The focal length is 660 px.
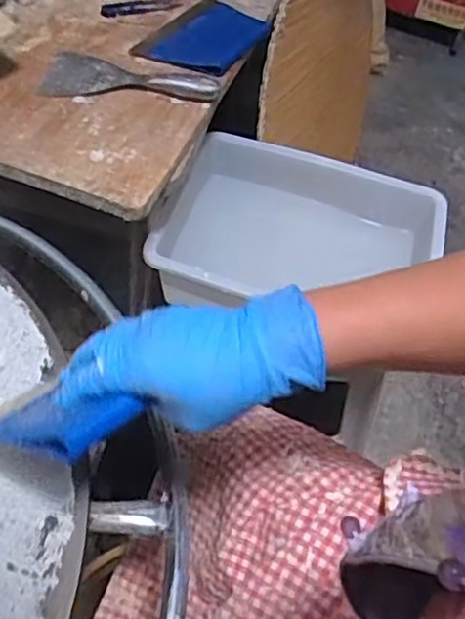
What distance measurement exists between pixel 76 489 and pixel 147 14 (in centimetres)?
70.4

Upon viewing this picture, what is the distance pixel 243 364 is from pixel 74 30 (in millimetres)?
677

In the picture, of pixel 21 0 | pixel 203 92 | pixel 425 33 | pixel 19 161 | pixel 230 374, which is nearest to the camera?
pixel 230 374

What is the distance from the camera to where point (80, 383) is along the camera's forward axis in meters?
0.429

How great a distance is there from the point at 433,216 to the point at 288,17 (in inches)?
15.40

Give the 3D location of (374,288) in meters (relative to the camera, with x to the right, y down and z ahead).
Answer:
(0.086, -0.014, 0.415)

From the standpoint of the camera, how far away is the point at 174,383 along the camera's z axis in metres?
0.393

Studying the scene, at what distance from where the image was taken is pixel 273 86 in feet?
3.389

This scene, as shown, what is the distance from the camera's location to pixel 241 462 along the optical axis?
0.597 metres

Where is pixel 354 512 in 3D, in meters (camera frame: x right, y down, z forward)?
(0.091, 0.151, 0.537)

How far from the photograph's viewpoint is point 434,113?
5.883 ft

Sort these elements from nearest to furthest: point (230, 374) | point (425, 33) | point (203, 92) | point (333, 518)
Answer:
point (230, 374) → point (333, 518) → point (203, 92) → point (425, 33)

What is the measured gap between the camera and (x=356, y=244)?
3.403 ft

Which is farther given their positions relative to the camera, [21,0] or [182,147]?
[21,0]

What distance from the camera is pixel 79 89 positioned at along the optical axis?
2.559ft

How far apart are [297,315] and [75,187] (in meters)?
0.378

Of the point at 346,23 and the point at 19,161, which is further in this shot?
the point at 346,23

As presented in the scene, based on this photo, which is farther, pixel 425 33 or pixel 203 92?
pixel 425 33

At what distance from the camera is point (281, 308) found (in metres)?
0.404

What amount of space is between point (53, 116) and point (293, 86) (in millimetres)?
497

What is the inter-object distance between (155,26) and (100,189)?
0.355 metres

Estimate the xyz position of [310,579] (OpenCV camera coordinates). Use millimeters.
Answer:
(56, 196, 526)

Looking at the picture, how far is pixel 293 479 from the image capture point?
576mm
